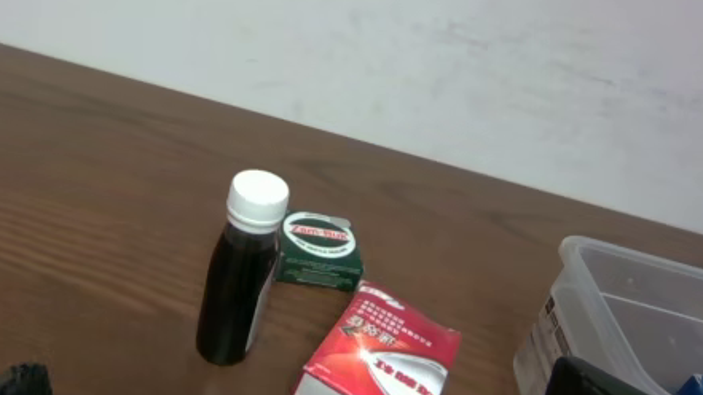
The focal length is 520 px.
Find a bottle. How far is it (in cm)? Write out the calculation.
Location: (239, 276)
Edge pixels: (210, 260), (272, 275)
Apparent size = √((272 - 210)² + (275 - 260)²) = 64 px
Physical size ≈ 3.4 cm
Distance from the camera = focal length · physical size / apparent size = 520 · 3.4 / 64 = 27.6 cm
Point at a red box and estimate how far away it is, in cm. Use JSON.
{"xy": [373, 376], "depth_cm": 27.3}
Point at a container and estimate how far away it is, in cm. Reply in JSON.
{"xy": [657, 319], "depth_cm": 32.6}
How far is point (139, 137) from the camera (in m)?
0.511
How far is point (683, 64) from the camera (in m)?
0.525
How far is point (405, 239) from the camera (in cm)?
46.3
